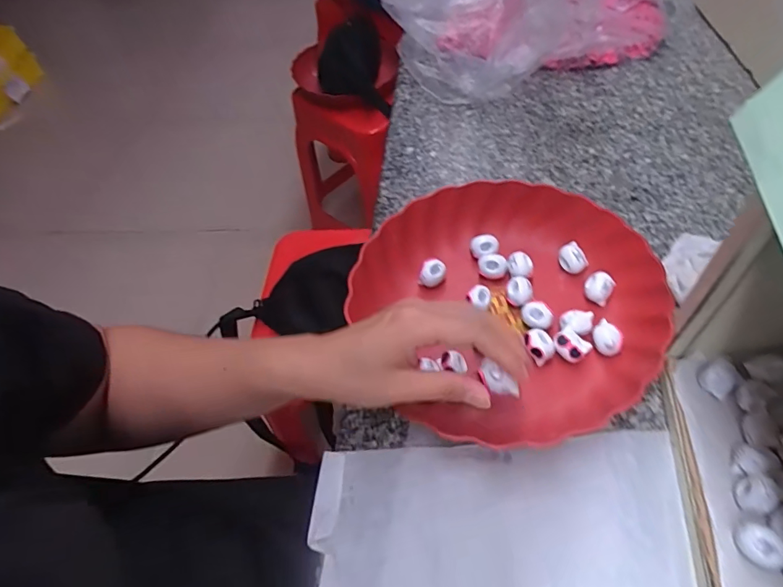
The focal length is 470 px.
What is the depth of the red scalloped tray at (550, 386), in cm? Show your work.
Opposite edges: (344, 310), (674, 310)
Physical span ≈ 27.4 cm
Span in the image = 674 − 344 = 330 px
Distance from the camera = focal length × physical span / span in the image = 470 × 27.4 / 330 = 39.0 cm
